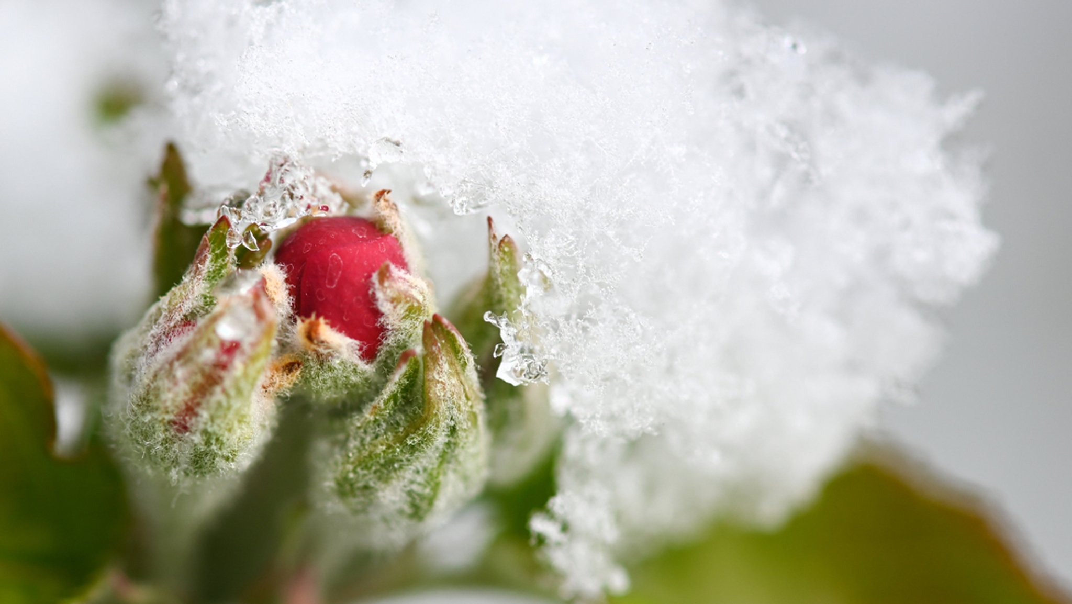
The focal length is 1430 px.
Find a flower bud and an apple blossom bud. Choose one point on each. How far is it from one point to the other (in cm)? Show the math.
Flower bud: pixel (504, 398), depth: about 6.5 cm
Apple blossom bud: pixel (198, 373), depth: about 5.5 cm
Difference in the image plane: about 1.2 cm
Depth difference = 6.5 - 5.5 = 1.0 cm
Total distance = sqrt(difference in the image plane^2 + depth difference^2) = sqrt(1.2^2 + 1.0^2) = 1.6 cm
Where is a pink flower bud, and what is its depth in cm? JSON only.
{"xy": [340, 275], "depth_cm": 5.6}
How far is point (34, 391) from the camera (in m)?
0.073
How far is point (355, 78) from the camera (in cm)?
6.1
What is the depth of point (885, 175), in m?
0.078
